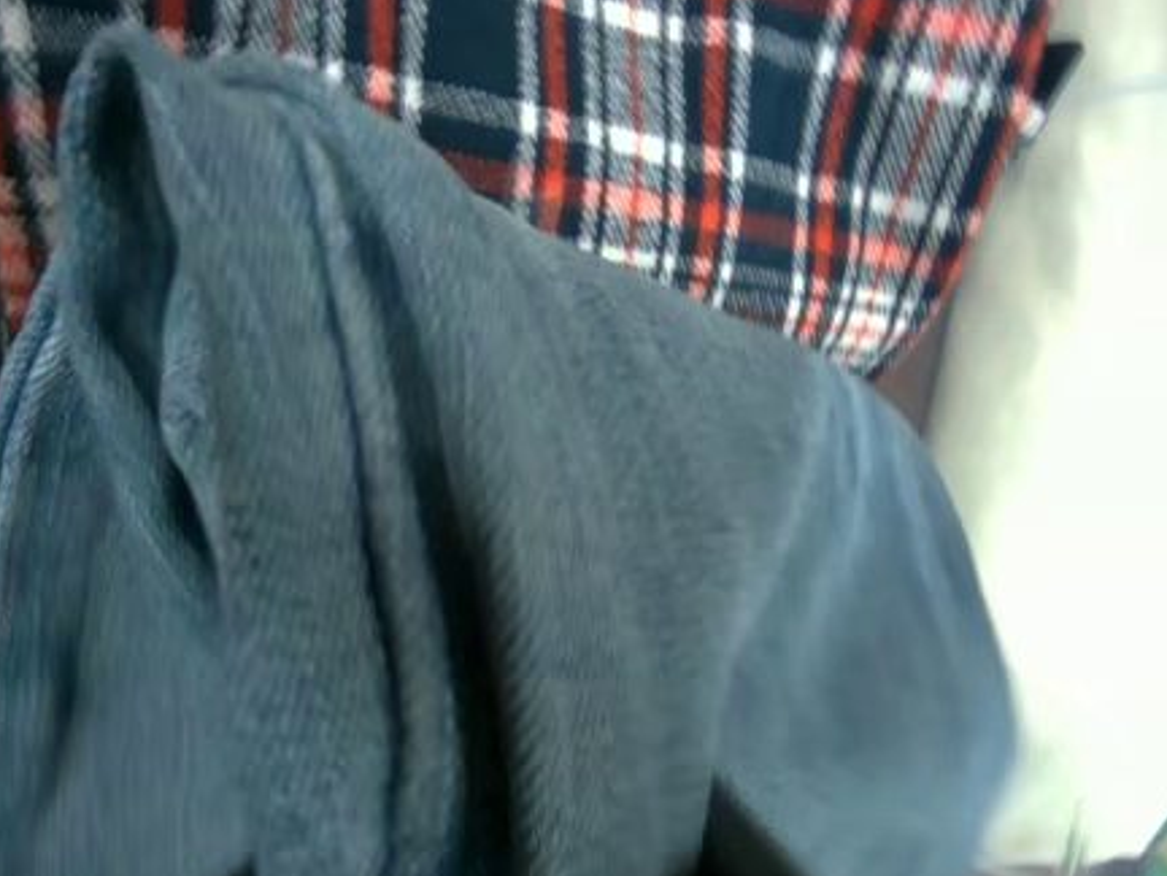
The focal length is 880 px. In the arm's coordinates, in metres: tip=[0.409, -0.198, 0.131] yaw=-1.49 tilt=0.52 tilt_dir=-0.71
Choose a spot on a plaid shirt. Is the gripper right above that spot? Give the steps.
Plaid shirt: pixel (755, 136)
Spot straight below the gripper: (523, 786)
Gap right in the picture ≈ 0.085 m
Gap up in the picture ≈ 0.097 m
Picture right, in the arm's axes = (cos(yaw), sin(yaw)) = (cos(-1.49), sin(-1.49)) = (0.081, -0.997)
Picture up, in the arm's axes = (-sin(yaw), cos(yaw)) = (0.997, 0.081)
Move = gap right × picture right + gap up × picture up = 0.085 × (0.081, -0.997) + 0.097 × (0.997, 0.081) = (0.104, -0.077) m
Target = tip + move = (0.409, -0.198) + (0.104, -0.077) = (0.513, -0.275) m
Distance to move = √(0.104² + (-0.077)²) = 0.129 m
Lined up (within 0.02 m)? 0.129 ≥ 0.02, so no
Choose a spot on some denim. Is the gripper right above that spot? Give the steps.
Denim: pixel (465, 569)
Spot straight below the gripper: (523, 786)
Gap right in the picture ≈ -0.007 m
Gap up in the picture ≈ 0.025 m
Picture right, in the arm's axes = (cos(yaw), sin(yaw)) = (cos(-1.49), sin(-1.49)) = (0.081, -0.997)
Picture up, in the arm's axes = (-sin(yaw), cos(yaw)) = (0.997, 0.081)
Move = gap right × picture right + gap up × picture up = -0.007 × (0.081, -0.997) + 0.025 × (0.997, 0.081) = (0.024, 0.009) m
Target = tip + move = (0.409, -0.198) + (0.024, 0.009) = (0.433, -0.189) m
Distance to move = √(0.024² + 0.009²) = 0.026 m
Lined up (within 0.02 m)? 0.026 ≥ 0.02, so no
